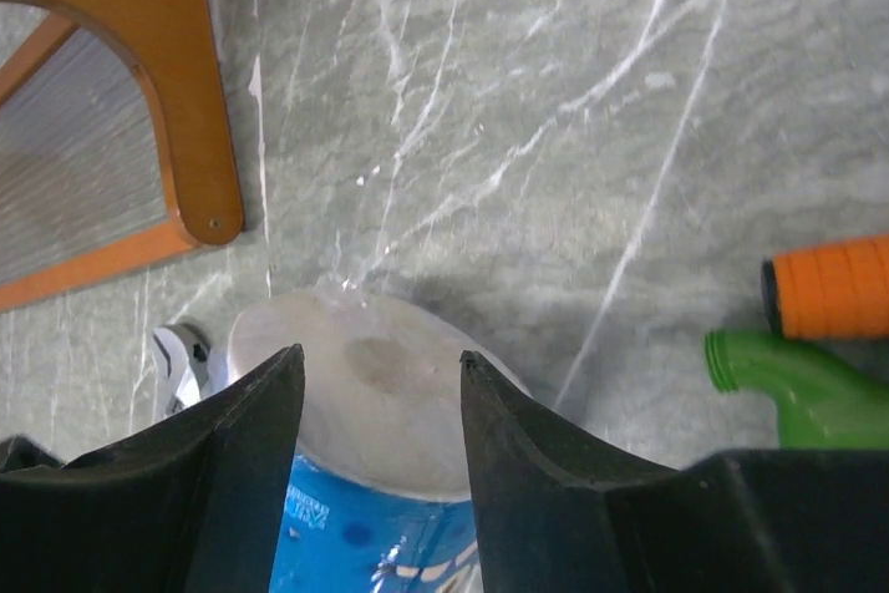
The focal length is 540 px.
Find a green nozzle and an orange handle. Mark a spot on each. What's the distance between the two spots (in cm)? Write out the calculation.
Green nozzle: at (842, 411), depth ≈ 14.0 cm
Orange handle: at (842, 284), depth ≈ 13.5 cm
Gap in the image plane ≈ 3.3 cm
Depth gap = 14.0 - 13.5 = 0.5 cm
Total distance = sqrt(gap in the image plane^2 + depth gap^2) = sqrt(3.3^2 + 0.5^2) = 3.3 cm
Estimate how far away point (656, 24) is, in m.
0.176
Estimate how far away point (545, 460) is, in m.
0.072
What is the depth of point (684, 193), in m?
0.177
